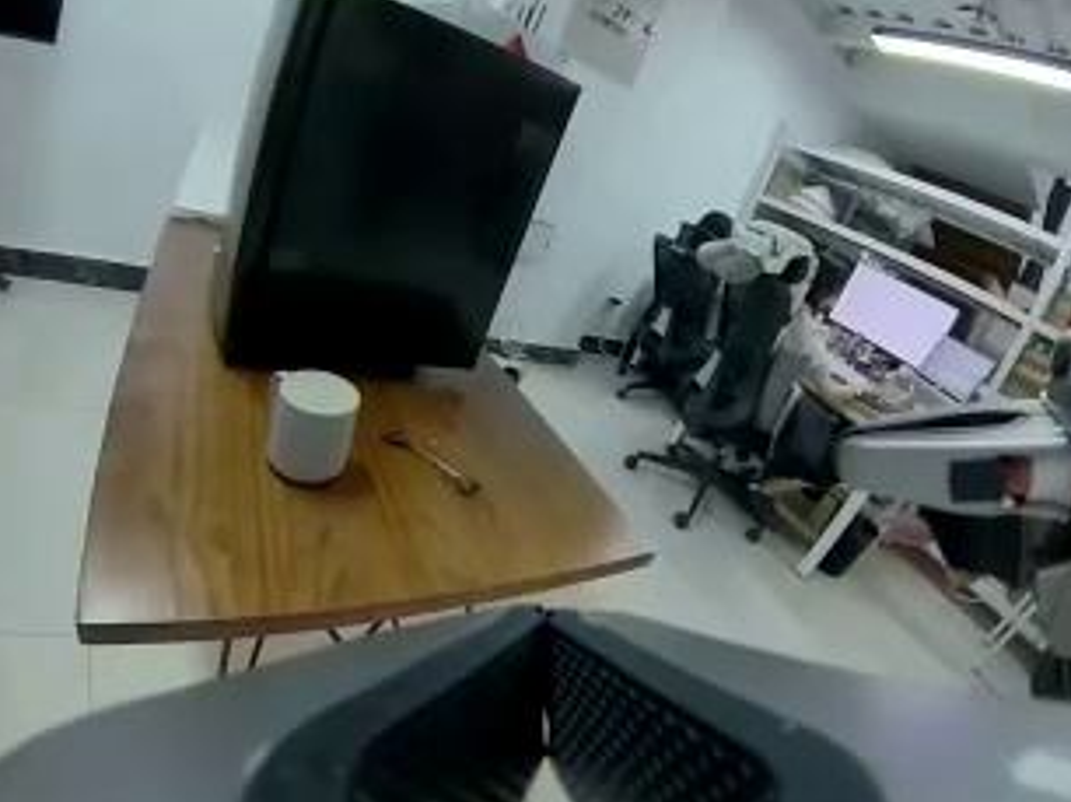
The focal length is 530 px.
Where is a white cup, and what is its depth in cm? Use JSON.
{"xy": [316, 411], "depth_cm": 47.7}
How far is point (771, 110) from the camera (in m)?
3.101
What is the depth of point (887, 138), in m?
3.802
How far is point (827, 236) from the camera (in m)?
3.120
